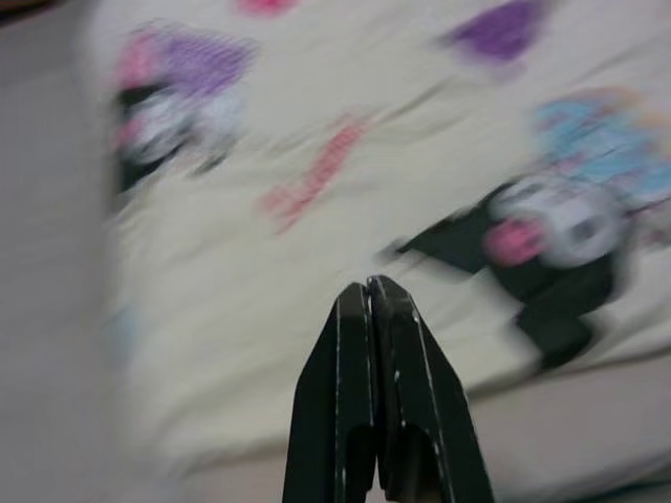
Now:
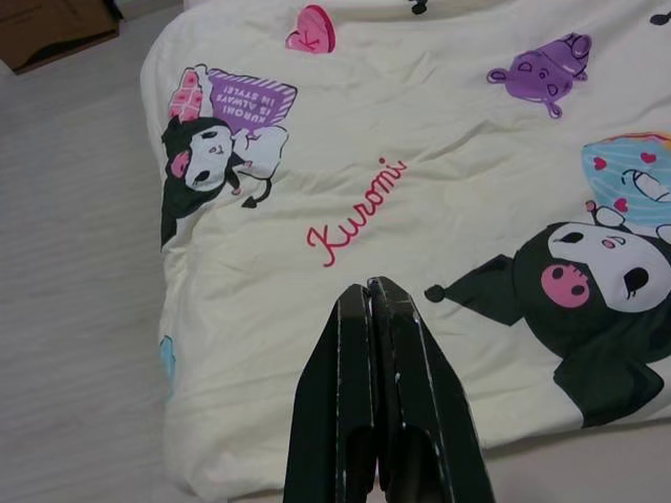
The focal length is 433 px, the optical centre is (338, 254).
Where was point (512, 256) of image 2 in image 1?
[468, 212]
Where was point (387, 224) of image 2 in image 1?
[346, 185]
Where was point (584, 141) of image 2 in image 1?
[540, 99]
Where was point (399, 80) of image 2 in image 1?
[357, 40]
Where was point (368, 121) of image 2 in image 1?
[325, 81]
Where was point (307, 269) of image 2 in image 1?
[265, 232]
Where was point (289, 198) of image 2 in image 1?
[246, 161]
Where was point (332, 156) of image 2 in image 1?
[289, 118]
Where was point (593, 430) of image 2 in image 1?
[545, 375]
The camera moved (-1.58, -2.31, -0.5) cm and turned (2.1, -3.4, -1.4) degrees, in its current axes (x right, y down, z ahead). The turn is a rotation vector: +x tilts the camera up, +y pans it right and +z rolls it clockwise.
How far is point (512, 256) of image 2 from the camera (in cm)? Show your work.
In image 1: (468, 212)
Lens distortion: small
With the camera's turn undone = (468, 212) rotated by (-2.1, 3.4, 1.4) degrees = (497, 231)
Disparity in y = 231 − 256 = -25 px
Pixels from centre = 231 − 254 = -23 px
Depth = (focal length × move down − pixels from centre × move ahead) ÷ disparity = (433 × (-2.31) − (-23) × (-0.5)) ÷ (-25) = (-1000.23 − 11.5) ÷ (-25) = -1011.73 ÷ (-25) = 40.5 cm
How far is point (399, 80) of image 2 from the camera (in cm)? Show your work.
In image 1: (357, 40)
Lens distortion: small
With the camera's turn undone = (357, 40) rotated by (-2.1, 3.4, 1.4) degrees = (387, 59)
Disparity in y = 59 − 80 = -21 px
Pixels from centre = 59 − 254 = -195 px
Depth = (focal length × move down − pixels from centre × move ahead) ÷ disparity = (433 × (-2.31) − (-195) × (-0.5)) ÷ (-21) = (-1000.23 − 97.5) ÷ (-21) = -1097.73 ÷ (-21) = 52.3 cm
